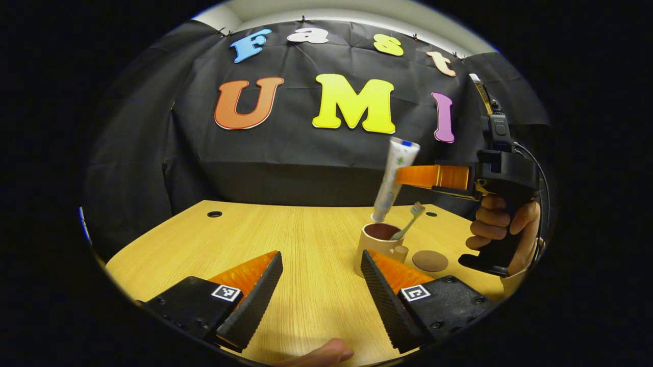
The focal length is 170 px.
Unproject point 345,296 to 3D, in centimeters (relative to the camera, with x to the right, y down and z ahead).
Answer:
(3.0, 18.3, 19.0)

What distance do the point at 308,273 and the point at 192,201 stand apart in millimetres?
639

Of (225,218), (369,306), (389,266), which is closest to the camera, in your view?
(389,266)

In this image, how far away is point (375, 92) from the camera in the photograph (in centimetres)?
55.8

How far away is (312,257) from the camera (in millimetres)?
297

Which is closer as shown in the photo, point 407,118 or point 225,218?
point 225,218

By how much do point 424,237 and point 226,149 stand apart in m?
0.753

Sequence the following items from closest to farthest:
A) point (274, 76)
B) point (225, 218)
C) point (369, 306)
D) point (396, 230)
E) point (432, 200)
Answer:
1. point (369, 306)
2. point (396, 230)
3. point (225, 218)
4. point (274, 76)
5. point (432, 200)

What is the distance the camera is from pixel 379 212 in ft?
0.878

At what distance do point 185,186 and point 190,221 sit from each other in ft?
0.937

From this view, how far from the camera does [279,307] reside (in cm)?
15.8

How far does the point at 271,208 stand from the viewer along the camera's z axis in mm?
571

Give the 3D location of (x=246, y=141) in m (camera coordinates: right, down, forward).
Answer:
(-0.298, -0.197, 0.548)

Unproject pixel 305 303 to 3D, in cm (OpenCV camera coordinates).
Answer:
(-2.7, 18.3, 17.3)

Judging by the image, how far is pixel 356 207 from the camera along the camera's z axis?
0.651 meters

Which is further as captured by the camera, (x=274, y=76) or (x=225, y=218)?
(x=274, y=76)

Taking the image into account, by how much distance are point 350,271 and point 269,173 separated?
47.4 centimetres

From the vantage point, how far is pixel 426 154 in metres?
0.613

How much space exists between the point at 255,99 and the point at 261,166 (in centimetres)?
32.7

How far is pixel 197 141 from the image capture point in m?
0.494

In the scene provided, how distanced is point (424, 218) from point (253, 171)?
2.221ft

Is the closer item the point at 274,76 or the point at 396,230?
the point at 396,230

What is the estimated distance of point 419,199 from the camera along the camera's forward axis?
68.2 centimetres
